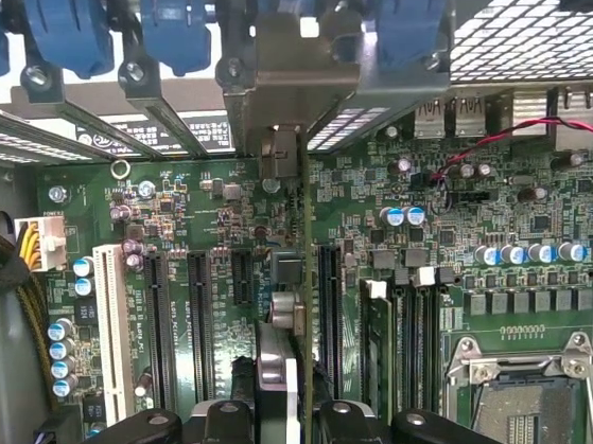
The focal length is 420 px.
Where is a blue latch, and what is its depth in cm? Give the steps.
Location: (174, 28)
Opposite edges: (143, 32), (205, 25)
Size in pixels = √((205 − 143)² + (32 − 25)²) = 62 px
Real size ≈ 1.1 cm
Distance = focal length × real size ÷ size in pixels = 420 × 1.1 ÷ 62 = 7.5 cm
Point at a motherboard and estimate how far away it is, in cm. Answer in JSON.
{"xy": [178, 228], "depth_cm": 19.6}
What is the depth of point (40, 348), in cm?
19.6
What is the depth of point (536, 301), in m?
0.195
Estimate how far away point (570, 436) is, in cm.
20.7
